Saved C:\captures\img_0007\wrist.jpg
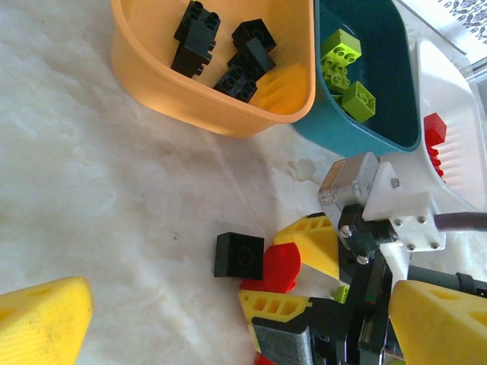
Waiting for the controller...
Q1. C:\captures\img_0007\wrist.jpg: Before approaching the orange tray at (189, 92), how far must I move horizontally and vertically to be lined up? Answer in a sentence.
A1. The alignment correction needed for the orange tray at (189, 92) in the tool frame is 0.033 m left and 0.041 m up.

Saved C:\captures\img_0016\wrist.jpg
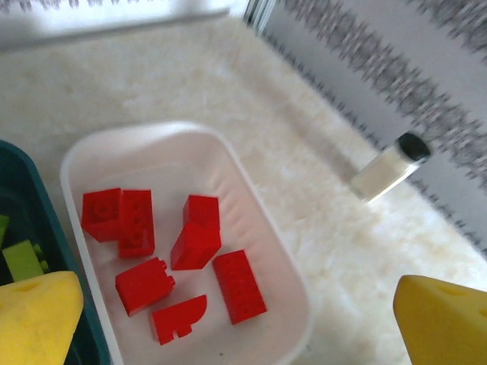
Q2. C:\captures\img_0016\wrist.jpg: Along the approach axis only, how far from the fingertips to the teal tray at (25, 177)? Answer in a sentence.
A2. Along the tool axis, the teal tray at (25, 177) sits beyond the tool tip by 0.168 m.

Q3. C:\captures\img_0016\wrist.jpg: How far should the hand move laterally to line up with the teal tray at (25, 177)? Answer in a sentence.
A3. Compared with the fingertips, the teal tray at (25, 177) sits off to the side by 0.180 m left.

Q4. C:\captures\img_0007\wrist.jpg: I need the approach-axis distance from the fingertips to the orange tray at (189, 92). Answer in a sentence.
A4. Along the gripper's pointing direction, the orange tray at (189, 92) lies ahead of the fingertips by 0.130 m.

